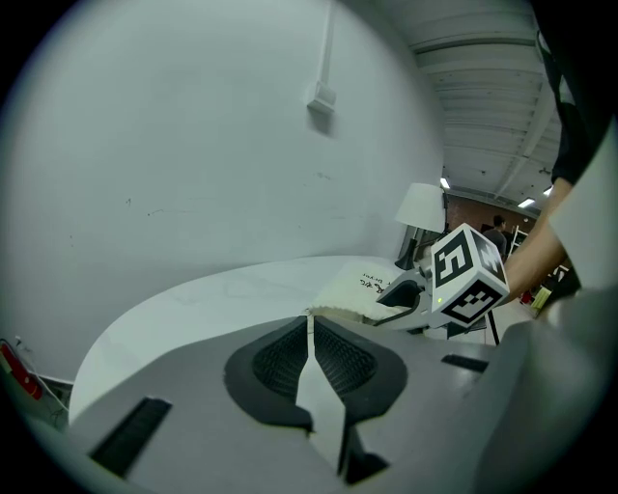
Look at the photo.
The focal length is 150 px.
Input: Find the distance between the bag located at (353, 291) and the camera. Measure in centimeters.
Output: 29.4
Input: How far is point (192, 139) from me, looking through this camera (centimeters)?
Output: 24.4
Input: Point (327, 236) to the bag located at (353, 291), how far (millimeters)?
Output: 330
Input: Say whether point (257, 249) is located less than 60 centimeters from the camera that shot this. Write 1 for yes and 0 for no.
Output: 1
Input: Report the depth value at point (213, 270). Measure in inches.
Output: 15.0
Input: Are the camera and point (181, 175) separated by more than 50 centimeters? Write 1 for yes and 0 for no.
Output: 0
